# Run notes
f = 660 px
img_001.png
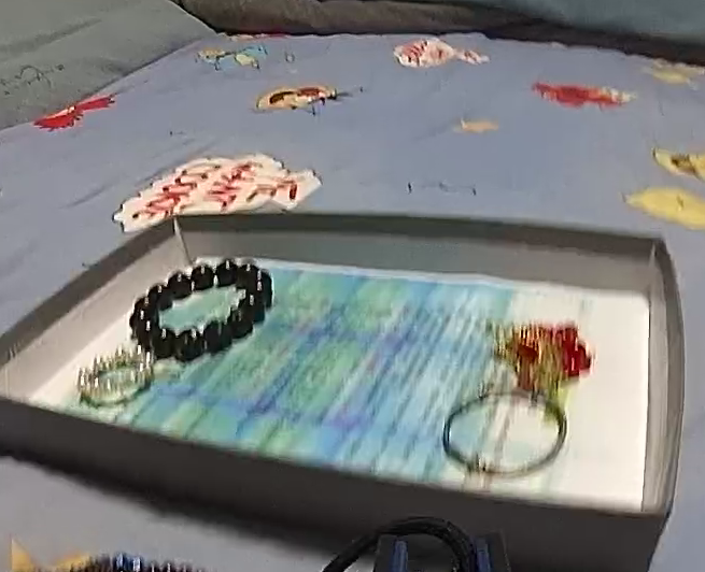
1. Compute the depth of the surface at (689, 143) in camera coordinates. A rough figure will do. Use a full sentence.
From the lens, the surface at (689, 143) is about 23 inches away.
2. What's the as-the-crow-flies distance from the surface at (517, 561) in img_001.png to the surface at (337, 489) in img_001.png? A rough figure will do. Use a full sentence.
From the surface at (517, 561) in img_001.png to the surface at (337, 489) in img_001.png it is 2 inches.
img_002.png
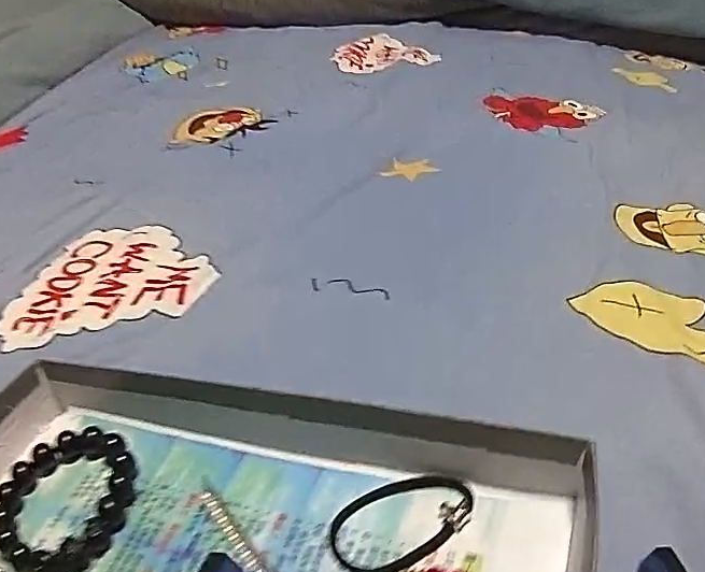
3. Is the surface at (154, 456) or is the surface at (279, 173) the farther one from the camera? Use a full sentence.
In terms of distance to the camera, between the surface at (154, 456) and the surface at (279, 173) the larger belongs to the surface at (279, 173).
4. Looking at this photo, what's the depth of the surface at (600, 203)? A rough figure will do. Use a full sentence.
The image puts the surface at (600, 203) at a depth of 19 inches.
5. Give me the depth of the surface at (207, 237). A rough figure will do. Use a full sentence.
Along the camera's viewing axis, the surface at (207, 237) is 19 inches out.
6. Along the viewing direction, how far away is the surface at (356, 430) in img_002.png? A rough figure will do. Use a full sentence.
The camera sees the surface at (356, 430) in img_002.png at a depth of 11 inches.
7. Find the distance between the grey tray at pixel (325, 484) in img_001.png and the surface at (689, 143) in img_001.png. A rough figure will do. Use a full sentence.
The actual distance between the grey tray at pixel (325, 484) in img_001.png and the surface at (689, 143) in img_001.png is close to 22 inches.
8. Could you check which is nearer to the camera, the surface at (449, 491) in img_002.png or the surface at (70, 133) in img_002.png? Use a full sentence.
Of the two, the surface at (449, 491) in img_002.png and the surface at (70, 133) in img_002.png, the one nearest the camera is the surface at (449, 491) in img_002.png.
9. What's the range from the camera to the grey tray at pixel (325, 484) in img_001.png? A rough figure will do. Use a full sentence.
The distance from the camera to the grey tray at pixel (325, 484) in img_001.png is 8 inches.
